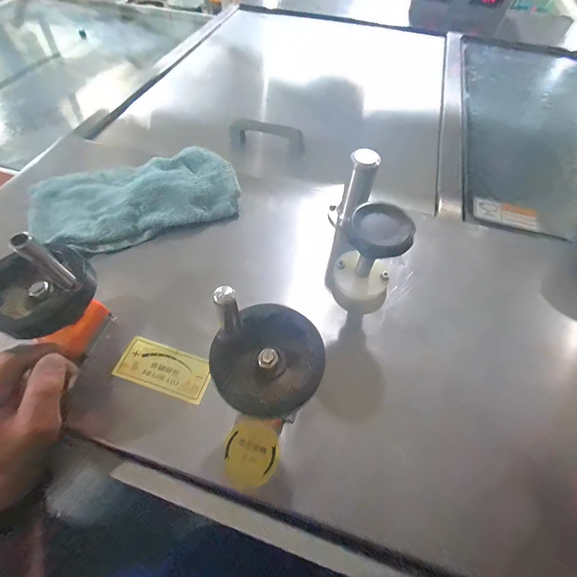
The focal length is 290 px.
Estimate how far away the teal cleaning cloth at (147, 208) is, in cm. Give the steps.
Endpoints: (27, 228), (237, 180)
Physical span ≈ 33.1 cm
Span in pixels = √((237 − 27)² + (228 − 180)²) = 215 px
Distance = focal length × physical span / span in pixels = 290 × 33.1 / 215 = 44.6 cm
